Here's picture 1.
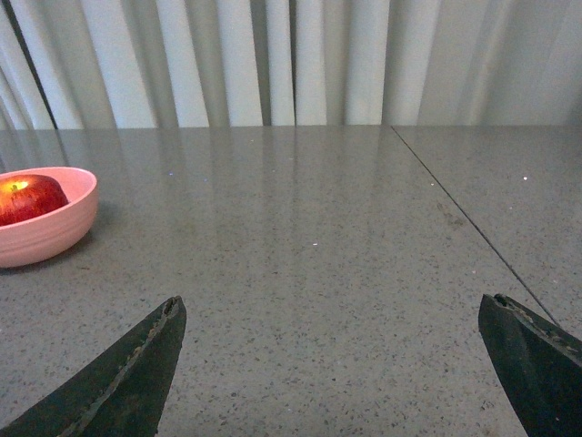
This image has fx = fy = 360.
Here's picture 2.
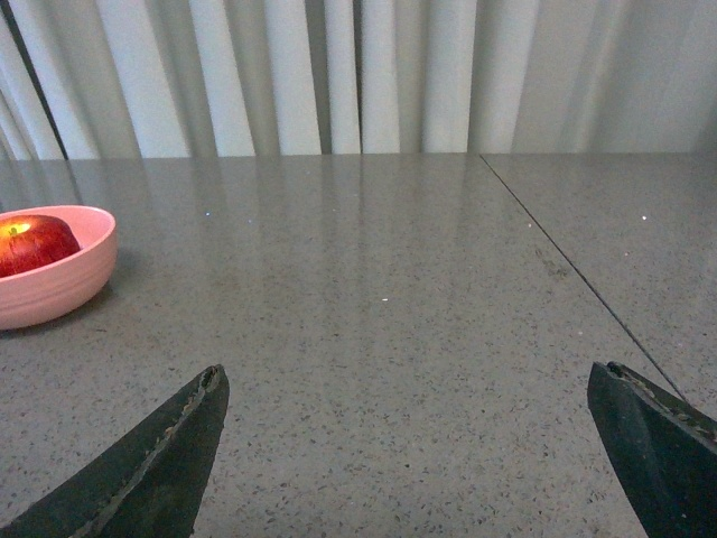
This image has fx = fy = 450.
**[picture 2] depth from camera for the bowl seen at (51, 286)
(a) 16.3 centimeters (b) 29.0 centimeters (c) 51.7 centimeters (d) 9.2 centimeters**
(b) 29.0 centimeters

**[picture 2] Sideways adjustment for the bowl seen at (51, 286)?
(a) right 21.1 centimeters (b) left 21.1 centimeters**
(b) left 21.1 centimeters

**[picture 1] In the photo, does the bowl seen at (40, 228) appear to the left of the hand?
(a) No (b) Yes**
(b) Yes

